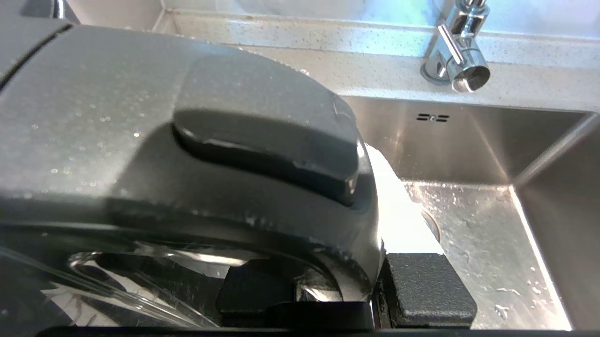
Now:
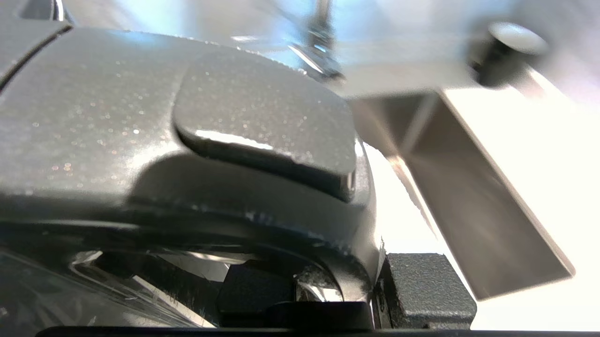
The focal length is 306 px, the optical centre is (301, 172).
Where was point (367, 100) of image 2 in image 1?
[502, 110]
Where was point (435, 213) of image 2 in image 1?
[552, 267]
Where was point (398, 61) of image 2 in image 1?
[551, 65]
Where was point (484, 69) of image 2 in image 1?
out of view
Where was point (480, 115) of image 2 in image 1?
out of view
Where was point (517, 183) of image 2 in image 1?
out of view
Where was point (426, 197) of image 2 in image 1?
[542, 244]
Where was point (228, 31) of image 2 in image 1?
out of view
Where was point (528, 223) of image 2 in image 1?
out of view
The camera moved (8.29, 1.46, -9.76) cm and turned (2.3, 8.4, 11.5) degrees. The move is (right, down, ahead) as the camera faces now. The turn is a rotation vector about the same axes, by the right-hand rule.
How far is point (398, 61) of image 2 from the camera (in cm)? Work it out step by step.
In image 1: (551, 65)
Lens distortion: small
Without the rotation = (551, 65) rotated by (-2.3, -8.4, -11.5) degrees = (460, 50)
Disparity in x = 460 − 398 = 62 px
Pixels from centre = 460 − 301 = 159 px
Depth = (focal length × move right − pixels from centre × move ahead) ÷ disparity = (306 × 8.29 − 159 × (-9.76)) ÷ 62 = (2536.74 − (-1551.84)) ÷ 62 = 4088.58 ÷ 62 = 65.9 cm
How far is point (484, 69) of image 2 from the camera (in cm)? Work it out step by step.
In image 1: out of view, so can't triangulate
Depth by eye ≈ 60.0 cm
